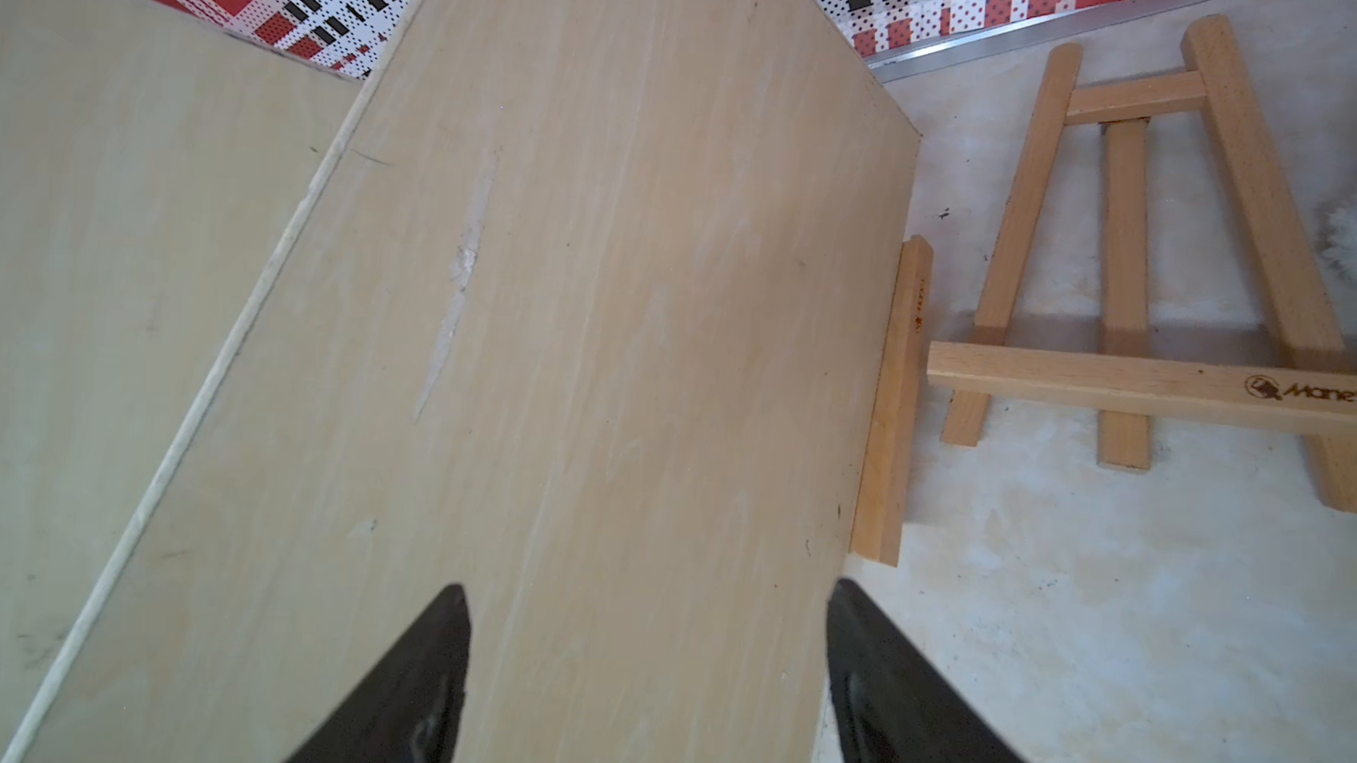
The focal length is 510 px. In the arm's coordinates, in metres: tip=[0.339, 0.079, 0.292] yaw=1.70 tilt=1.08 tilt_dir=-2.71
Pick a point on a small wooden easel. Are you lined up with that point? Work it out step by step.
Small wooden easel: pixel (1081, 386)
Spot straight below the gripper: (862, 650)
Offset right in the image: about 0.140 m
Offset up in the image: about 0.112 m
Image right, in the arm's axes = (cos(yaw), sin(yaw)) = (cos(1.70), sin(1.70)) = (-0.129, 0.992)
Image up, in the arm's axes = (-sin(yaw), cos(yaw)) = (-0.992, -0.129)
Move = offset right * image right + offset up * image up = 0.140 * (-0.129, 0.992) + 0.112 * (-0.992, -0.129) = (-0.129, 0.124) m
New position = tip + move = (0.339, 0.079) + (-0.129, 0.124) = (0.210, 0.203) m
Distance to move = sqrt((-0.129)^2 + 0.124^2) = 0.179 m
Lined up (within 0.02 m)? 0.179 >= 0.02, so no
